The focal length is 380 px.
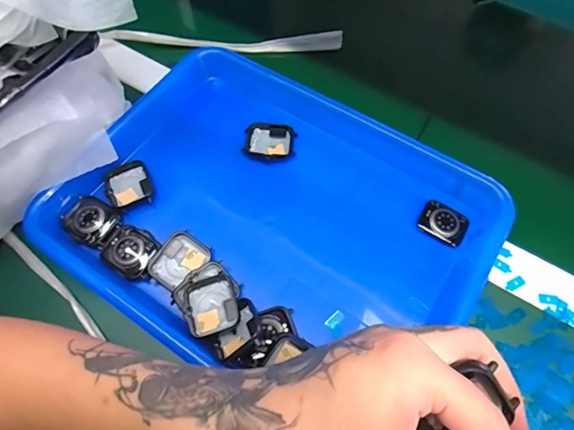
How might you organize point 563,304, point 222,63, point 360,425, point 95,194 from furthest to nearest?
point 222,63, point 95,194, point 563,304, point 360,425

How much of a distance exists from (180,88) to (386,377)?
1.093 feet

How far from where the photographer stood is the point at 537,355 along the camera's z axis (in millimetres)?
285

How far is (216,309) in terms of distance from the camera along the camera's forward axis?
0.948 feet

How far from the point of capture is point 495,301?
30.3 cm

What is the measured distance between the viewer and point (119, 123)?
1.140ft

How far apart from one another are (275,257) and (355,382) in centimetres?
17.6

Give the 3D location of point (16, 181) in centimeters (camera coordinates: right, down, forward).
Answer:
(-21.1, -2.6, 29.9)

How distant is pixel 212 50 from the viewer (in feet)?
1.252

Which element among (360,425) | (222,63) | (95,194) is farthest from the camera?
(222,63)

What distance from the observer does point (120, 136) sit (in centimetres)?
34.9

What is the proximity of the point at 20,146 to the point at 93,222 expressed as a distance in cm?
7.6

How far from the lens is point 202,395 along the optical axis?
16.2 centimetres

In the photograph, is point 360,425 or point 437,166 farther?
point 437,166

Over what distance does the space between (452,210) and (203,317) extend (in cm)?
22.0

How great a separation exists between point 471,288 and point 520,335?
0.058 metres

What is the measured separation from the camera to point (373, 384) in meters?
0.146

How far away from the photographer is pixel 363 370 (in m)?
0.150

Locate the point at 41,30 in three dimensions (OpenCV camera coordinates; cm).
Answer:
(-16.6, -12.5, 26.0)

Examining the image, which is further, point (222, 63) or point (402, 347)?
point (222, 63)

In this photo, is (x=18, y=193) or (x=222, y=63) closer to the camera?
(x=18, y=193)

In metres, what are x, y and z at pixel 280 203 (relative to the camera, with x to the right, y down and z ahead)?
(-0.006, -0.010, 0.334)

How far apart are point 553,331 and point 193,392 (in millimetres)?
274
